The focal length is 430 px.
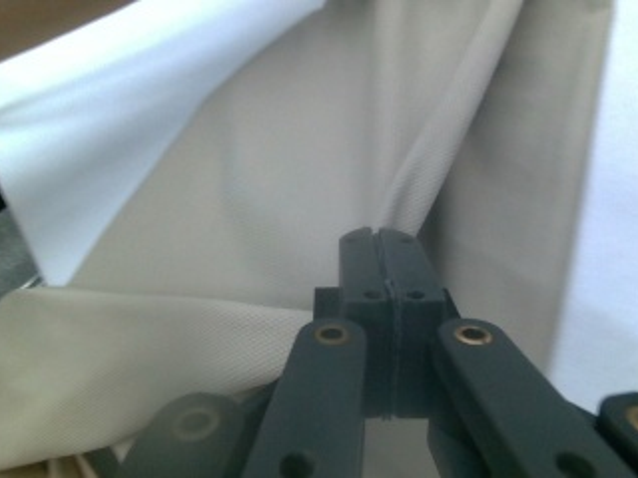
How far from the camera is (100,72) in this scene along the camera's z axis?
0.33 metres

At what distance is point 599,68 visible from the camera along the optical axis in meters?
0.18

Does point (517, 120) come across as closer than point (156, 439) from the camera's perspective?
No

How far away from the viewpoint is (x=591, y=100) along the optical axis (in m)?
0.17

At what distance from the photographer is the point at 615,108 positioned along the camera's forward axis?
171 mm

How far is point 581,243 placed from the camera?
145 mm

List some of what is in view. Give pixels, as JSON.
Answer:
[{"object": "cloth", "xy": [244, 200]}]

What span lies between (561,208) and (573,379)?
0.06 metres

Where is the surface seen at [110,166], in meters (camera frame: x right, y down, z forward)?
(-0.122, -0.043, 0.258)

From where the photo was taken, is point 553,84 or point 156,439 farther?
point 553,84

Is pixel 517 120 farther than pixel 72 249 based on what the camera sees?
No

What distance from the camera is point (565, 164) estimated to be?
160 millimetres

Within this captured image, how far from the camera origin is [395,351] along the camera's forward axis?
0.08 meters

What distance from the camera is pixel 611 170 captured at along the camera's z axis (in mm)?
157

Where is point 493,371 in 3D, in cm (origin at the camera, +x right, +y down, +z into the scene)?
(2.5, 1.9, 6.1)

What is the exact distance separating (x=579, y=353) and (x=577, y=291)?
0.065 ft

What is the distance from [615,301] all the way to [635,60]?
0.391 feet
